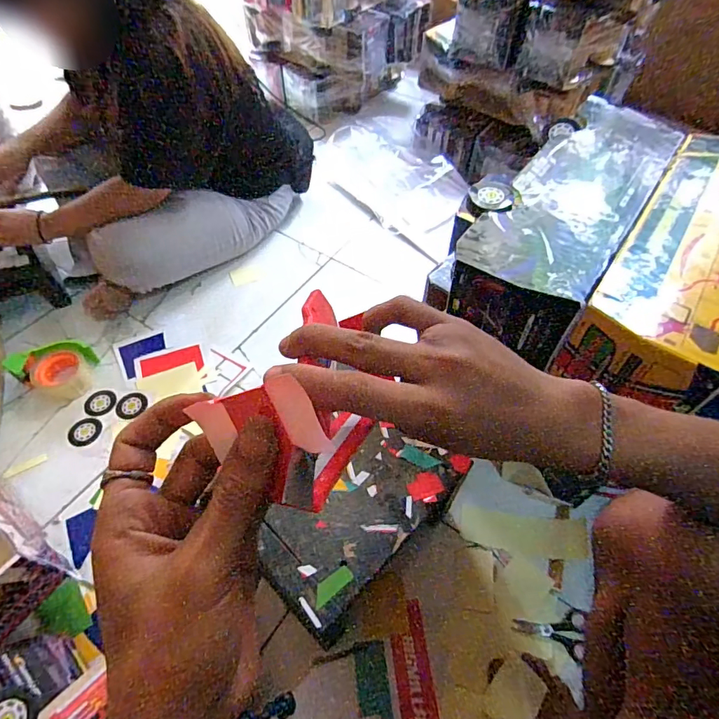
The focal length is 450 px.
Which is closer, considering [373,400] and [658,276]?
[373,400]

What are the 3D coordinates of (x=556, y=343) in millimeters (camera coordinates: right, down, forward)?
(230, -19, 524)

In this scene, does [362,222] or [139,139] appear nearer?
[139,139]

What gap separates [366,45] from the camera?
115.3 cm

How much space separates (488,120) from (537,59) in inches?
6.50

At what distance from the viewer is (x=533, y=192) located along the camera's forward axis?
57.3cm

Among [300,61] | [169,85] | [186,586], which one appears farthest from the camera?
[300,61]

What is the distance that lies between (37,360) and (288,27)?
3.463ft

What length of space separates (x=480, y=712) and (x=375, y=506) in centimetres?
31.1

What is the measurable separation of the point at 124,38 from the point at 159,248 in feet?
1.14

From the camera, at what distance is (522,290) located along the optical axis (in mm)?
497

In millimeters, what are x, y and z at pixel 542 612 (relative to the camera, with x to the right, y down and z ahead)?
(268, 370, 656)

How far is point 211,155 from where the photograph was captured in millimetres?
889

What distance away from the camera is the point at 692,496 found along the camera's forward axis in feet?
1.23

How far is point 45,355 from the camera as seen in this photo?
0.85 metres

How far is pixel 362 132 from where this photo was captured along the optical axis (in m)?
1.19

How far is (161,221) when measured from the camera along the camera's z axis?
0.90 metres

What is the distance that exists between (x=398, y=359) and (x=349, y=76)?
131.0cm

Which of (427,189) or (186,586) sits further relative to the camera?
(427,189)

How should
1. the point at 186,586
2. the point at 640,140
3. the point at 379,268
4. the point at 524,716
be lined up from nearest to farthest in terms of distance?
the point at 186,586 < the point at 524,716 < the point at 640,140 < the point at 379,268

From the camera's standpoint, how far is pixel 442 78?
3.643 ft

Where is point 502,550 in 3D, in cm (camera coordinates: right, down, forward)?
(22.6, 30.2, 70.9)

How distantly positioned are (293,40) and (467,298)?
1.10 metres
